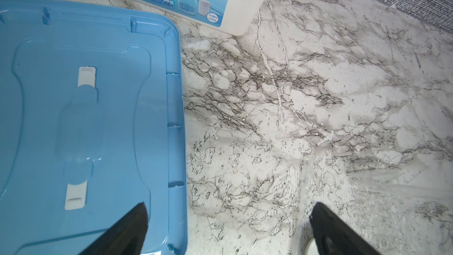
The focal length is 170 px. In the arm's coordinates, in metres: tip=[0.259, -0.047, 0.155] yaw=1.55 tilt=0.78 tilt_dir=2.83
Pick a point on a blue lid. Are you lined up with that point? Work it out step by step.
Blue lid: pixel (84, 123)
Spot straight below the gripper: (197, 186)
Error right in the picture ≈ -0.145 m
Error up in the picture ≈ 0.076 m
Picture right, in the arm's axes = (cos(yaw), sin(yaw)) = (cos(1.55), sin(1.55)) = (0.021, 1.000)
Picture up, in the arm's axes = (-sin(yaw), cos(yaw)) = (-1.000, 0.021)
Move = error right * picture right + error up * picture up = -0.145 * (0.021, 1.000) + 0.076 * (-1.000, 0.021) = (-0.079, -0.143) m
New position = tip + move = (0.259, -0.047) + (-0.079, -0.143) = (0.180, -0.190) m
Length of the move = sqrt((-0.079)^2 + (-0.143)^2) = 0.163 m
Lined up (within 0.02 m)? 0.163 >= 0.02, so no
